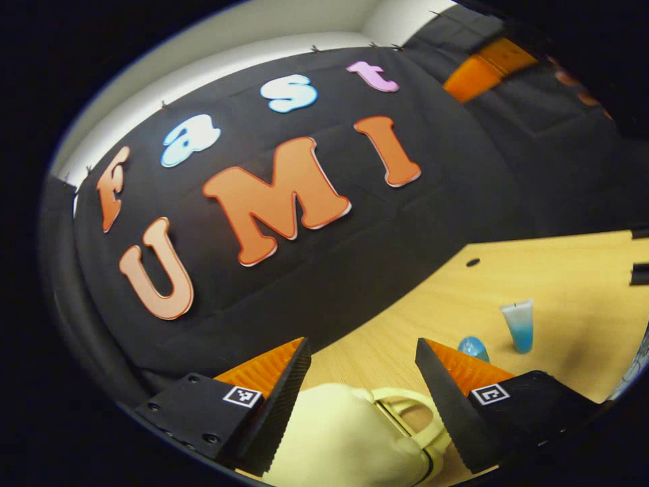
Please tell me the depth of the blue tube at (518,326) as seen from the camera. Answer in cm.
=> 18.8 centimetres, roughly.
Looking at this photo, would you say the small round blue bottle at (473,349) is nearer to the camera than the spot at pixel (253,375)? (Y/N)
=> N
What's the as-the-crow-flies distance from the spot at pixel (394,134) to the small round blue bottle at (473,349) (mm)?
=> They're about 845 millimetres apart.
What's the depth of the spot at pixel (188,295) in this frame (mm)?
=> Approximately 605 millimetres.
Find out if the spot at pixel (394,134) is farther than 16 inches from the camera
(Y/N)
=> Y
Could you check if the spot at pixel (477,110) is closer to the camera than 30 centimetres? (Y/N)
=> N
